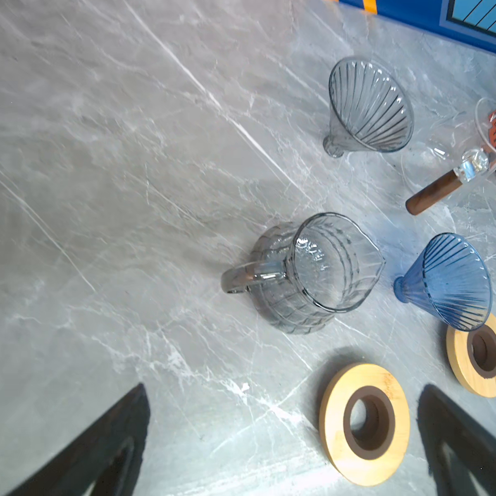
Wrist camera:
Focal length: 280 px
Along the gripper's own axes, the tape roll at (366, 453) is offset from the fingertips by 7.9 cm right, 20.1 cm down and 9.1 cm forward.
